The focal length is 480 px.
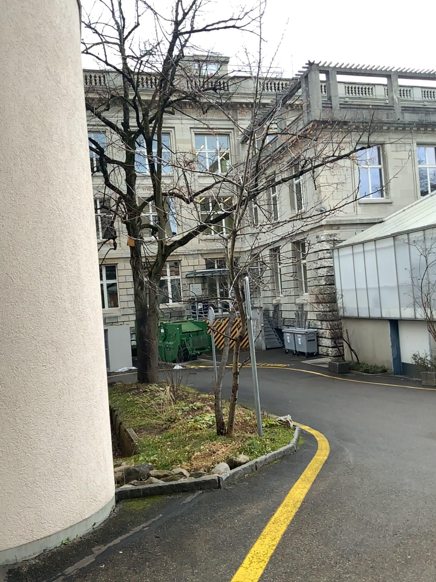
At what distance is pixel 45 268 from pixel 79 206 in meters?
0.67

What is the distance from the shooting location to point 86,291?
3977 mm

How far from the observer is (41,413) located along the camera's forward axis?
3.33 meters

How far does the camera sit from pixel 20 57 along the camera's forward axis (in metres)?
3.43

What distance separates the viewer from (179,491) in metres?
4.47

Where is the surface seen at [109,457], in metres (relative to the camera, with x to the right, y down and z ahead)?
(-0.89, 1.41, 3.96)

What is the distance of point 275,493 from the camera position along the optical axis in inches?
166

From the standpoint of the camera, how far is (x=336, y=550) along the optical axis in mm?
3143

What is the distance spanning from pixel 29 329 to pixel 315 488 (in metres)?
2.77

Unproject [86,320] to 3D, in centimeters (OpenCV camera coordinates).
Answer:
(-106, 29, 393)

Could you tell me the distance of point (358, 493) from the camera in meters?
4.08

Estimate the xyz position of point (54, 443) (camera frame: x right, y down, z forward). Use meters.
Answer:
(-1.15, 1.12, 3.42)

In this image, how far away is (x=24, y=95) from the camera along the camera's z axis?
3428 mm

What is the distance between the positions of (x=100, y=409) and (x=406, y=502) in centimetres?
257

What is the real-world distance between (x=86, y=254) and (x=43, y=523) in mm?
2007

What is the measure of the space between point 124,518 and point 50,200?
2528 millimetres

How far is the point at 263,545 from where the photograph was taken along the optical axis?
3238 millimetres
